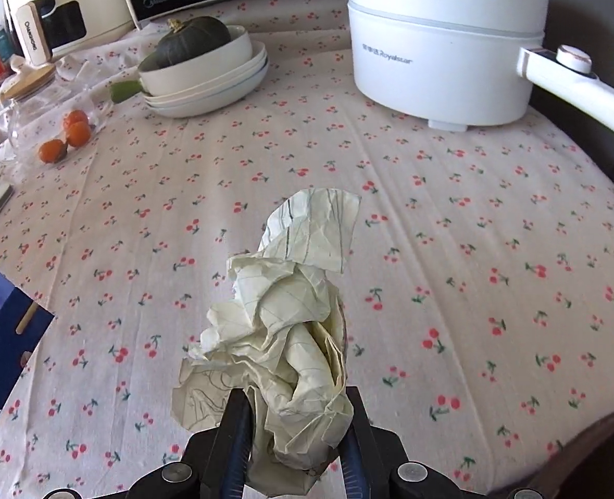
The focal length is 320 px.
How far is pixel <531, 159> to pixel <530, 414>?
A) 29 cm
B) 17 cm
A
So how far away from us is pixel <588, 199> in this picture?
A) 62 cm
B) 30 cm
C) 89 cm
D) 43 cm
B
How far away does pixel <513, 33> sit from the point where this was shot?
A) 16 cm
B) 28 cm
C) 81 cm
D) 47 cm
B
Work out how far pixel <190, 208> is from pixel <116, 236>.
A) 6 cm
B) 4 cm
C) 8 cm
C
